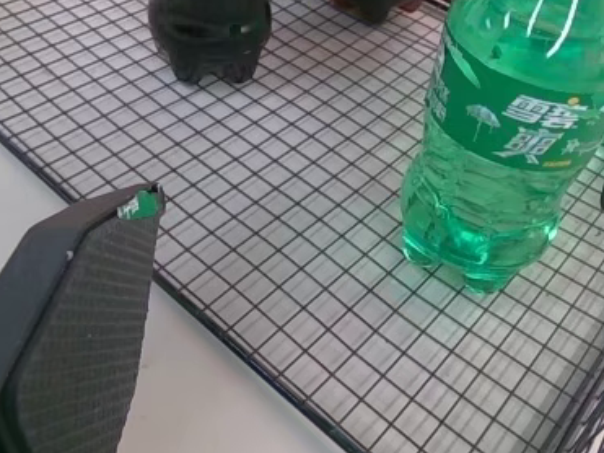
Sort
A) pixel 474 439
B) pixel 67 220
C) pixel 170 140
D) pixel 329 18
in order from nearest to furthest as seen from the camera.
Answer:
pixel 67 220 → pixel 474 439 → pixel 170 140 → pixel 329 18

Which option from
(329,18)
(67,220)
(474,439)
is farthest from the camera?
(329,18)

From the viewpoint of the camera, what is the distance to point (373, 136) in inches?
12.81

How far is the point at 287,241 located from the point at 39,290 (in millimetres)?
208

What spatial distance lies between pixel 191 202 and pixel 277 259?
48 mm

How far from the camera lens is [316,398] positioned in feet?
0.763

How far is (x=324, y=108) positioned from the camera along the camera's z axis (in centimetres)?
33.5

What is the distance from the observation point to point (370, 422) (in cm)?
22.9

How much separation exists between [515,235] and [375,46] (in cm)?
18.3

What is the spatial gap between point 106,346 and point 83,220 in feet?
0.051

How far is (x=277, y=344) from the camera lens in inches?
9.61

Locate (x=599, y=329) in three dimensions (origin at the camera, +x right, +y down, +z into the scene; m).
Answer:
(0.120, 0.042, 0.258)

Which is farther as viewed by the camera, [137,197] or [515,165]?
[515,165]

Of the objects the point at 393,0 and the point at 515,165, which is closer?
the point at 515,165

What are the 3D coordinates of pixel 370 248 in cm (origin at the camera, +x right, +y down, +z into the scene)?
(3.0, 0.9, 27.8)

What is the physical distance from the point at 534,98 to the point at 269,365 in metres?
0.131

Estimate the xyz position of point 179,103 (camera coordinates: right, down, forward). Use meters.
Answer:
(-0.062, -0.063, 0.325)

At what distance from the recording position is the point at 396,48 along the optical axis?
0.375 meters

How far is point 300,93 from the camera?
34.1 cm

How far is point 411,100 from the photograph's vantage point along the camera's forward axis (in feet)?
1.140

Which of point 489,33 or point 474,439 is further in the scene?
point 474,439

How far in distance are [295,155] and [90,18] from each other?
156 millimetres

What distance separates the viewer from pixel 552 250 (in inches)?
11.28
